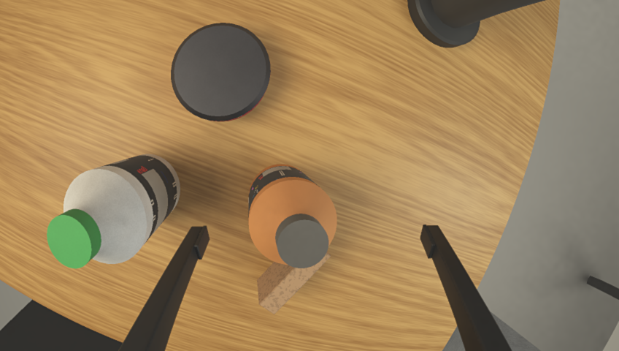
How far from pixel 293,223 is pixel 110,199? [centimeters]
11
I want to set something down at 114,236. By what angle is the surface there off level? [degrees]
57
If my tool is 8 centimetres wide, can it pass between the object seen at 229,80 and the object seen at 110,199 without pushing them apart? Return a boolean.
false
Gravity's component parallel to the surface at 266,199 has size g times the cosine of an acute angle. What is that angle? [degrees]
35
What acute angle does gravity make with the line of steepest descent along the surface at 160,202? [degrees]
0
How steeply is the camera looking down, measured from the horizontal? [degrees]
76
